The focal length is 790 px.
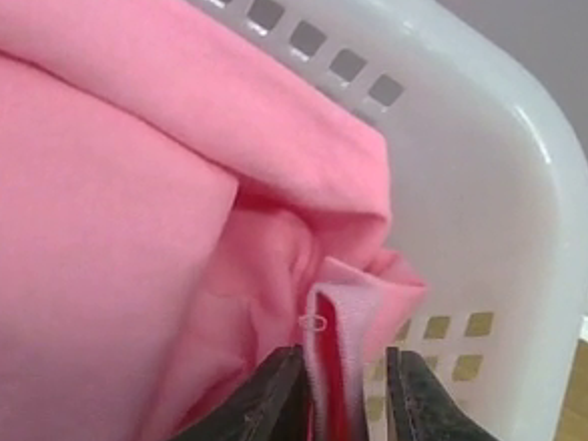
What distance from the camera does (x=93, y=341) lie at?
14.3 cm

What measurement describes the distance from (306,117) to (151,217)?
1.61 inches

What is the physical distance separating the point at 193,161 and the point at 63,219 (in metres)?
0.03

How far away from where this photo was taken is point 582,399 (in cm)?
27.9

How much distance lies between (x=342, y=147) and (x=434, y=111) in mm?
22

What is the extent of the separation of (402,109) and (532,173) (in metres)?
0.03

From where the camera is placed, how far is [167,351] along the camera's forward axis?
0.15 meters

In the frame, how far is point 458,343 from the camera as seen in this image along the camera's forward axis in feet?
0.54

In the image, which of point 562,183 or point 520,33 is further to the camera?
point 520,33

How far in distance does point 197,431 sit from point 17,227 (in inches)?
2.40

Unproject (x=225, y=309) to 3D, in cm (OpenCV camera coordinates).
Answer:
(-1.4, 1.9, 17.1)

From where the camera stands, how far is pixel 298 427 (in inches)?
4.57

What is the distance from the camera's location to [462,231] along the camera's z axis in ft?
0.58

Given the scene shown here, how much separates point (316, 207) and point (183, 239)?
0.113 ft

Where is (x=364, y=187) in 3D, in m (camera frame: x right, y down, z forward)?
(0.016, -0.007, 0.181)

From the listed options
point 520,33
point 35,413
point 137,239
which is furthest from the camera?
point 520,33

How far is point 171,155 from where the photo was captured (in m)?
0.16

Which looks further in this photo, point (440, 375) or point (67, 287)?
point (440, 375)

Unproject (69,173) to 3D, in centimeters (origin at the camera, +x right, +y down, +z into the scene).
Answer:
(-4.1, -0.8, 15.1)

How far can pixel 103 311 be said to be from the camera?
0.15 meters

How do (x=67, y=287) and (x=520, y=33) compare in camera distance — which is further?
(x=520, y=33)

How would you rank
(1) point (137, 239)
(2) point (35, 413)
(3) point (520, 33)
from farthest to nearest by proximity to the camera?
1. (3) point (520, 33)
2. (1) point (137, 239)
3. (2) point (35, 413)

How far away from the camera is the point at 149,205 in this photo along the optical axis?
158 millimetres
